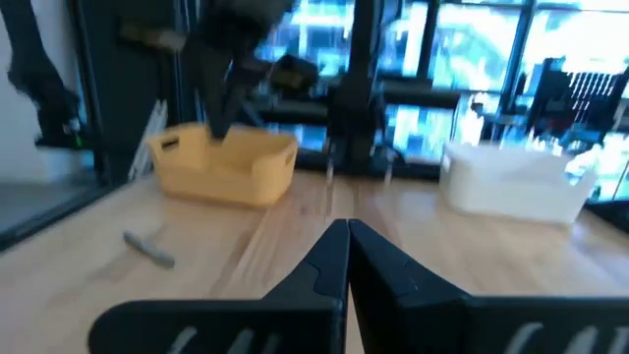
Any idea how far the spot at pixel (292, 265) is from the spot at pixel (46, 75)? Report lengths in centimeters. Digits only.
63.1
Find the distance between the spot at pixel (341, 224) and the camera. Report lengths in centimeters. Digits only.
10.0
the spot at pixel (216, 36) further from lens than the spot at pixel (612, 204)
no
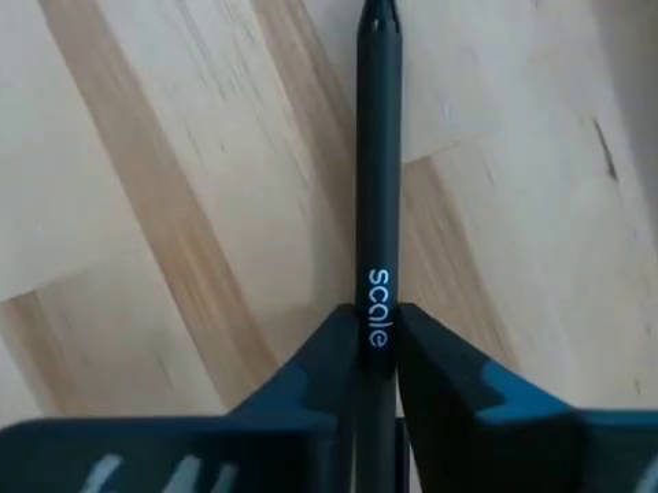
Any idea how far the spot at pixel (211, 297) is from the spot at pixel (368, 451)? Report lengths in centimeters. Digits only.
5.0
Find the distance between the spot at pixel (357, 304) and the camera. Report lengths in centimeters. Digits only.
9.7
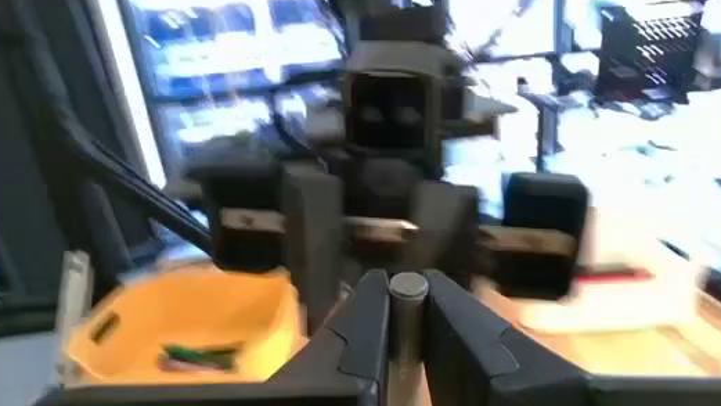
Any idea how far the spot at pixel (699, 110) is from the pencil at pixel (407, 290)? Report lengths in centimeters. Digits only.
390.1
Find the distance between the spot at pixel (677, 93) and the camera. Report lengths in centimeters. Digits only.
210.7
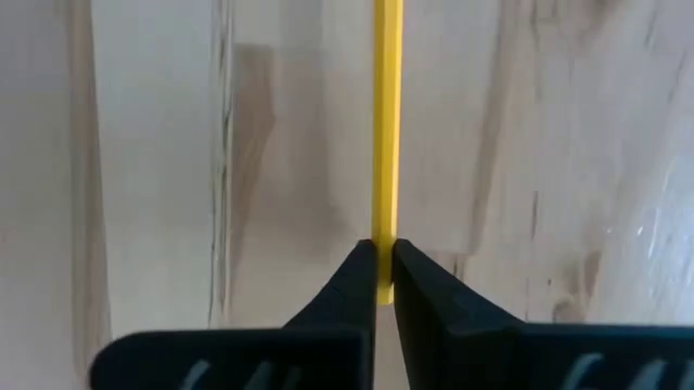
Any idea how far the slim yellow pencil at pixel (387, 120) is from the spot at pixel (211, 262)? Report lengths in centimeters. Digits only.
7.8
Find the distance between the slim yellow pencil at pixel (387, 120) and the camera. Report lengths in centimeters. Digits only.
10.5
